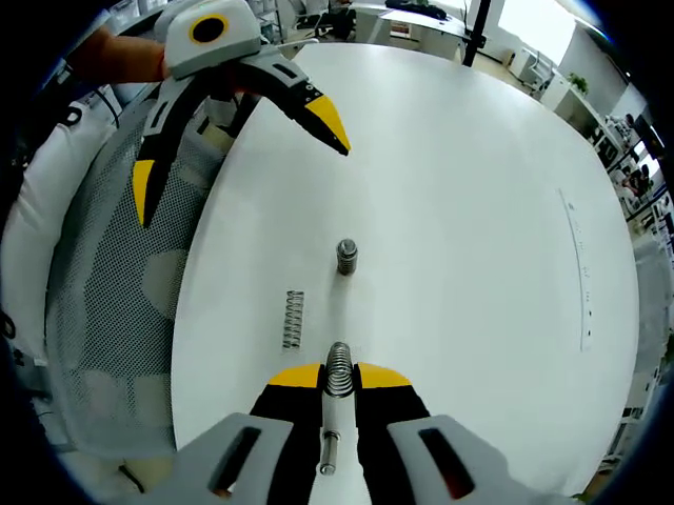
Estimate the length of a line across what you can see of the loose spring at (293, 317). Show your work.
Real size ≈ 5.4 cm
Edge pixels: (291, 348), (295, 290)
Apparent size = √((295 - 291)² + (348 - 290)²) = 58 px
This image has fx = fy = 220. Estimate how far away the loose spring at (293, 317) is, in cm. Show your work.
Distance = focal length · real size / apparent size = 220 · 5.4 / 58 = 20.5 cm
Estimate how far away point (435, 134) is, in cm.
26.8
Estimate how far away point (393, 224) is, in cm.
22.4
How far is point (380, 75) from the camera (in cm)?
32.5
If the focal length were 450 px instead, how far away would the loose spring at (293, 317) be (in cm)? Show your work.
Distance = focal length · real size / apparent size = 450 · 5.4 / 58 = 41.9 cm
